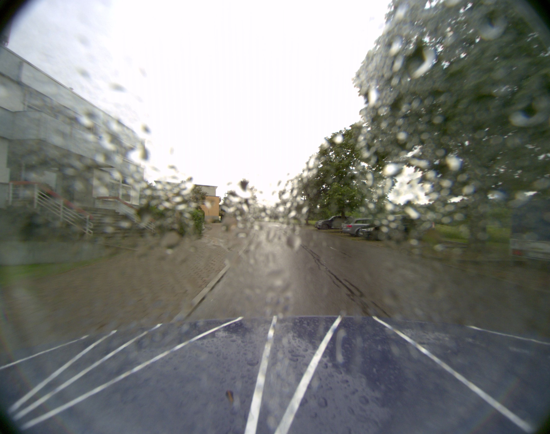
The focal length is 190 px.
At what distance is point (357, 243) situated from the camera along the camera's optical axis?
11.5 m

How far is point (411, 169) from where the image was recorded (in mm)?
7672

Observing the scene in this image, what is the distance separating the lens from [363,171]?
805 inches

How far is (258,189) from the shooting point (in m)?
34.1

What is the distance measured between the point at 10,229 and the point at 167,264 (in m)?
8.79

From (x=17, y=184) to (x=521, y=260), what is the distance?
18.6 metres

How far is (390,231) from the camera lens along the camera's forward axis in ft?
38.3

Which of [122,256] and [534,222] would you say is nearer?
[534,222]

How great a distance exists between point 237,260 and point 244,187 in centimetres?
2465

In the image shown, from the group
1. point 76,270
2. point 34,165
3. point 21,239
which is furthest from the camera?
point 34,165

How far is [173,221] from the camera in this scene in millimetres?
12487

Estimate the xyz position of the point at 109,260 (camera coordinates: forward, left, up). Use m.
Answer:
(6.99, 6.04, -1.51)

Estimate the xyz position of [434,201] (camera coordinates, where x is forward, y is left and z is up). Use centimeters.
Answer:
(1038, -852, 94)

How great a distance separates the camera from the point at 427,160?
23.9ft

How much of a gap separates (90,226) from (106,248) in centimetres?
264

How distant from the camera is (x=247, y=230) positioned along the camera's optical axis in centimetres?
2300

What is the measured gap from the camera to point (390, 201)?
1893cm

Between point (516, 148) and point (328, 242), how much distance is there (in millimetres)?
9119

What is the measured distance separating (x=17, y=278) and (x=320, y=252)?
10.2 meters

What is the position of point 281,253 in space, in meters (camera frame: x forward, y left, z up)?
(8.85, -0.23, -1.57)

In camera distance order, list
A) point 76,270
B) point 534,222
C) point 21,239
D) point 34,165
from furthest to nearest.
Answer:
point 34,165 → point 21,239 → point 76,270 → point 534,222

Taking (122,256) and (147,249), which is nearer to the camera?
(122,256)

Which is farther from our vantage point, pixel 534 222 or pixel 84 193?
pixel 84 193
